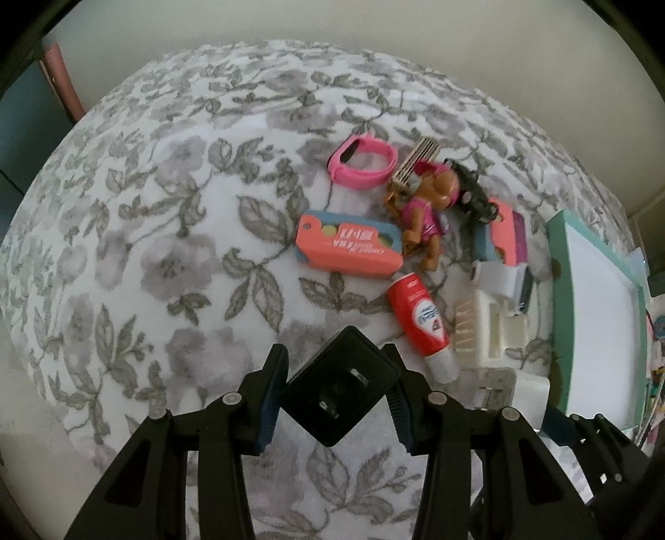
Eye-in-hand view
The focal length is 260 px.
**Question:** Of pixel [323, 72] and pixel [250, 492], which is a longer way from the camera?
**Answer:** pixel [323, 72]

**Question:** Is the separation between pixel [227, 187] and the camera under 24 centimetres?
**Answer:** Yep

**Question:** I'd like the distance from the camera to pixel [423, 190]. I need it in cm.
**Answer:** 16.5

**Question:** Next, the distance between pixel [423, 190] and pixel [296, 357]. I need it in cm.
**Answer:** 14.4

